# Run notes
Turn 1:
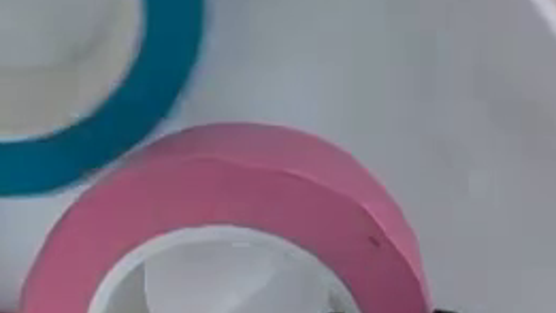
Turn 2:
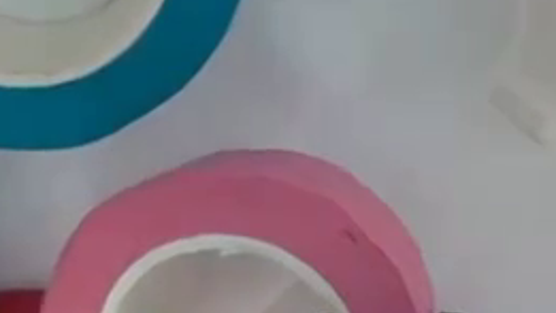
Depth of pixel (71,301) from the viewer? 10.4 cm
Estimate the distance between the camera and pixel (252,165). 10.2 cm
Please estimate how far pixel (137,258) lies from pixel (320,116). 5.9 cm
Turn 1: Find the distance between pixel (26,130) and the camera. 11.4 cm
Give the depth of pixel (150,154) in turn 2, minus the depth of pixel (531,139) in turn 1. -2.7 cm
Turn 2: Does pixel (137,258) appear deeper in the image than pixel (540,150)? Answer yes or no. No
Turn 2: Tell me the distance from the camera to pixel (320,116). 14.7 cm
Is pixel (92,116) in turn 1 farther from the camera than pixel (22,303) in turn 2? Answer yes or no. No
